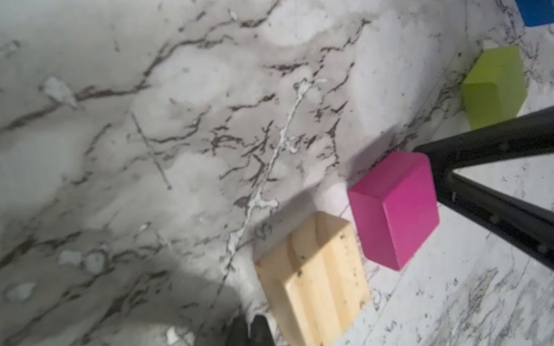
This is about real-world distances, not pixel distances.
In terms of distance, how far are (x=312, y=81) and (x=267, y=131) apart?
0.076 feet

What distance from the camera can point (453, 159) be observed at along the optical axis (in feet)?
0.436

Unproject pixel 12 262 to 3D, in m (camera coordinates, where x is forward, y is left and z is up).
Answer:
(0.062, 0.053, -0.017)

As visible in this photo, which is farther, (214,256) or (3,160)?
(214,256)

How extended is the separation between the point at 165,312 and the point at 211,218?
0.98 inches

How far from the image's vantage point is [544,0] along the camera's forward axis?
19.1 cm

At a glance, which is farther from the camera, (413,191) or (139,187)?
(413,191)

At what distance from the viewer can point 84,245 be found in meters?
0.070

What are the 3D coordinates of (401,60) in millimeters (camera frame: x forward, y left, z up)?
(135, -50, 43)

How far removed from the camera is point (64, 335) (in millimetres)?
70

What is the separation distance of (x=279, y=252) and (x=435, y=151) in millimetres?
76

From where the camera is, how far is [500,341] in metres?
0.240

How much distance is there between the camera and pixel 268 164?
0.100 meters

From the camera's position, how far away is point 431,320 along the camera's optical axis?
17.5 cm

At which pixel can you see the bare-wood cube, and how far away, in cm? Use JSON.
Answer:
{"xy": [313, 283], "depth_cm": 9.6}

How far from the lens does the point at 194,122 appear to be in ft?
0.272

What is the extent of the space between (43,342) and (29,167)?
3.5 centimetres

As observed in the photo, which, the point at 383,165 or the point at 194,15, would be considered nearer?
the point at 194,15
